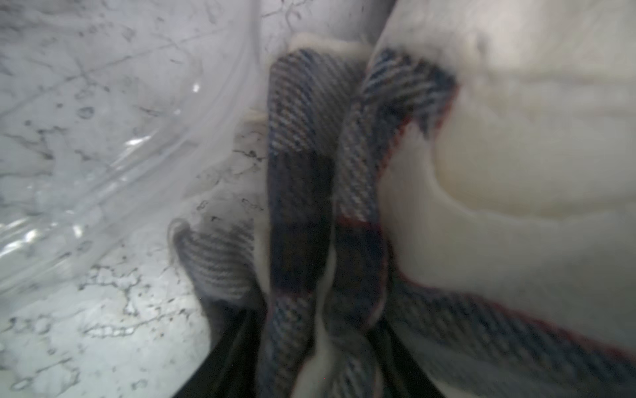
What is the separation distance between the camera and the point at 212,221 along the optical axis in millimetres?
91

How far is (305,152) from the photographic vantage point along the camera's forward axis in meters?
0.077

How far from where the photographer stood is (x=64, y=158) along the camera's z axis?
7.9cm

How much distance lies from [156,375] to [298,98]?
114 mm

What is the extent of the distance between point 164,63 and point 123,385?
11.7 cm

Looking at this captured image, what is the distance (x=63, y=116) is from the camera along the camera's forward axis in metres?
0.079

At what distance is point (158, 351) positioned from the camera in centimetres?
8.8

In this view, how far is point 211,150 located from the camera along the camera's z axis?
0.091 meters

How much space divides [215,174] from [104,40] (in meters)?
0.058

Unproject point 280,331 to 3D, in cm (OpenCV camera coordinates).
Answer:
(-1.0, 4.0, 7.0)

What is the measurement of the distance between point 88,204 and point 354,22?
5.02 inches

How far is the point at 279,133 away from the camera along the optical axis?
3.08 inches

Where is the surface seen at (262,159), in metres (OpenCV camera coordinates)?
(-0.021, -0.015, 0.095)

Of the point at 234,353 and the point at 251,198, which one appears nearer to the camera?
the point at 234,353

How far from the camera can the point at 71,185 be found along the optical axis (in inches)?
3.16
